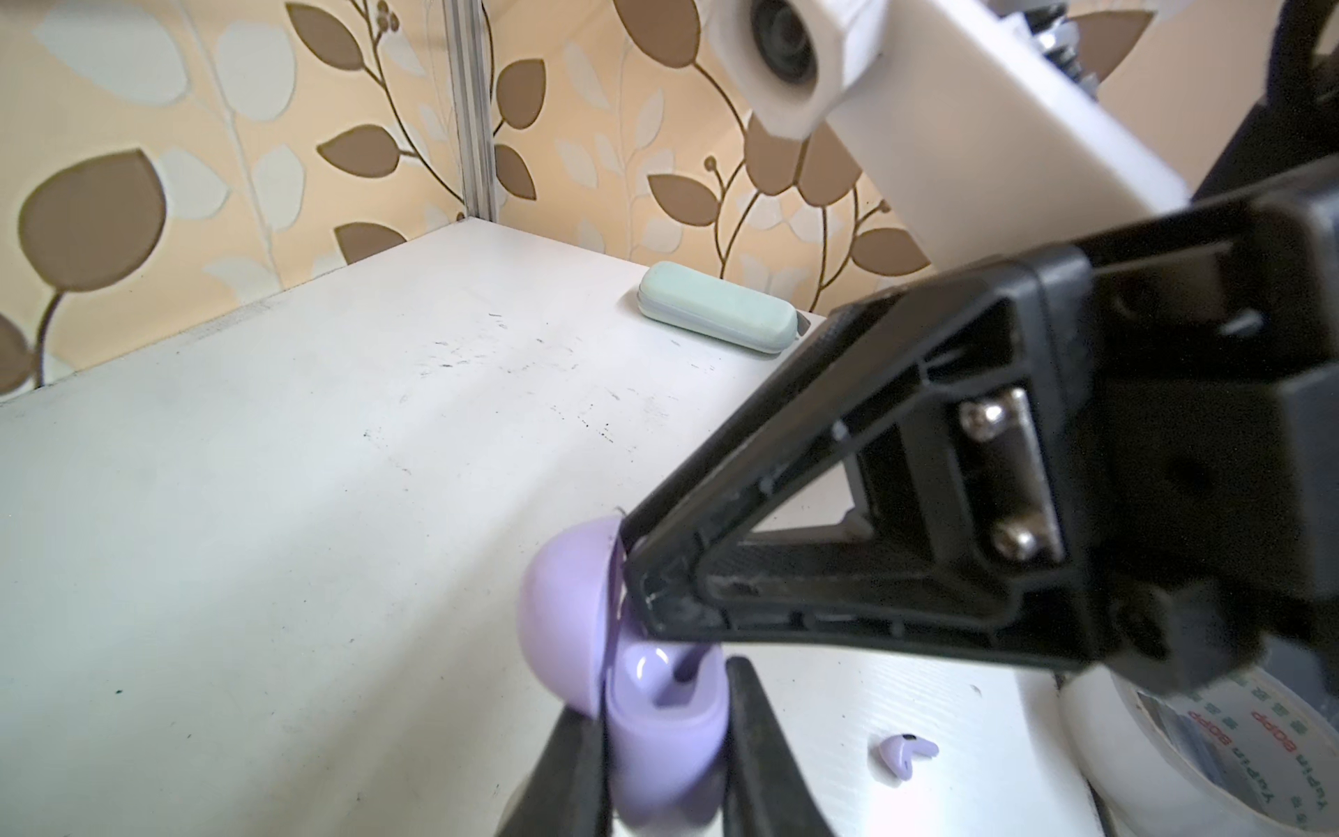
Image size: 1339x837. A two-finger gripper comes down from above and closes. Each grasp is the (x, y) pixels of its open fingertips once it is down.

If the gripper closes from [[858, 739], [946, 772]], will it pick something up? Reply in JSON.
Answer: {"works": false, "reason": "slips"}

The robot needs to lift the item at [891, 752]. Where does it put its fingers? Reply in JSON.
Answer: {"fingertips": [[897, 715], [930, 810]]}

